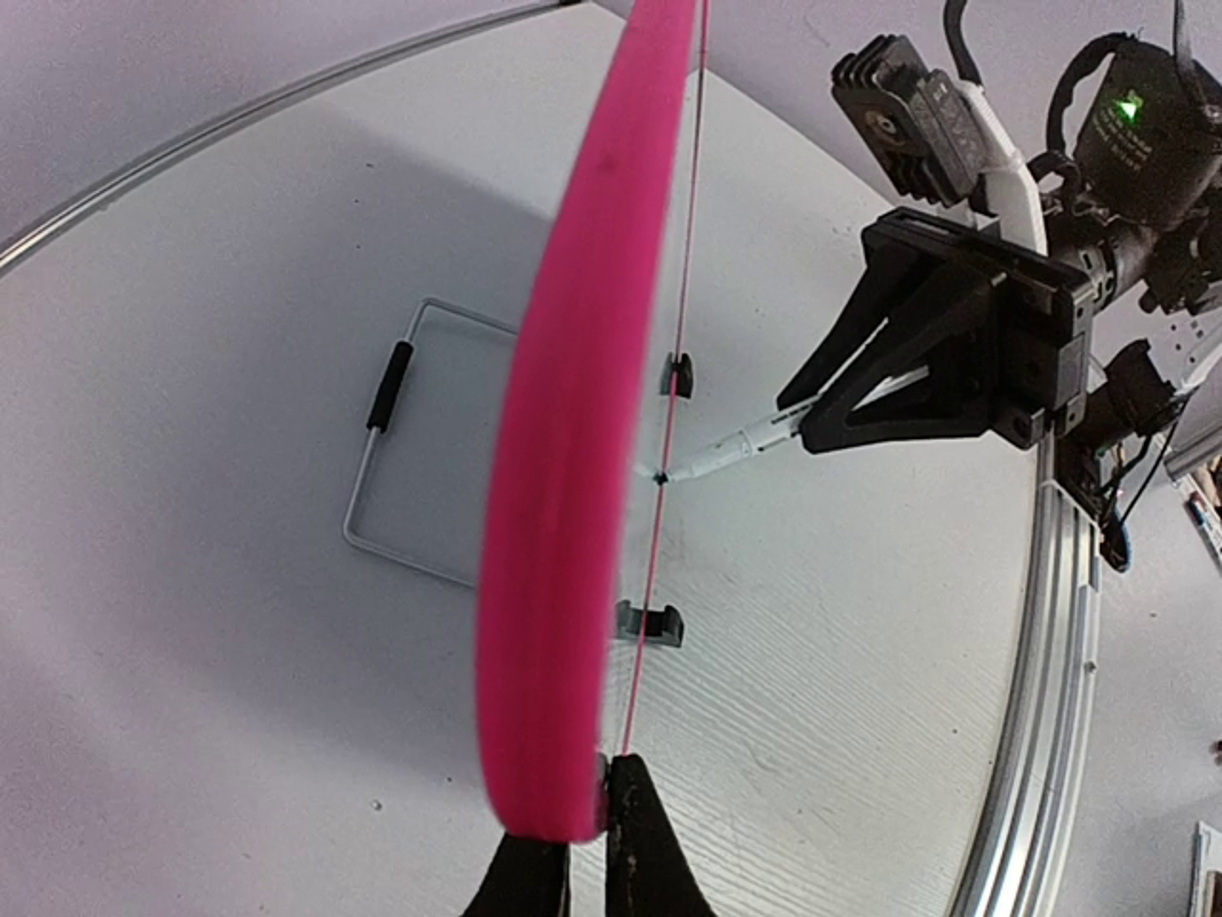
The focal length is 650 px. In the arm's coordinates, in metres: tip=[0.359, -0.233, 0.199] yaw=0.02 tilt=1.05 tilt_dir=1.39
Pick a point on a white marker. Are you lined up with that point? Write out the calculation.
White marker: at (753, 440)
Spot straight below the gripper: (447, 796)
Offset right in the picture ≈ 0.071 m
Offset up in the picture ≈ 0.108 m
Picture right, in the arm's axes = (cos(yaw), sin(yaw)) = (cos(0.02), sin(0.02)) = (1.000, 0.020)
Picture up, in the arm's axes = (-sin(yaw), cos(yaw)) = (-0.020, 1.000)
Move = offset right · picture right + offset up · picture up = 0.071 · (1.000, 0.020) + 0.108 · (-0.020, 1.000) = (0.069, 0.109) m
New position = tip + move = (0.359, -0.233) + (0.069, 0.109) = (0.428, -0.124) m
Distance to move = √(0.069² + 0.109²) = 0.129 m
Lined up (within 0.02 m)? 0.129 ≥ 0.02, so no
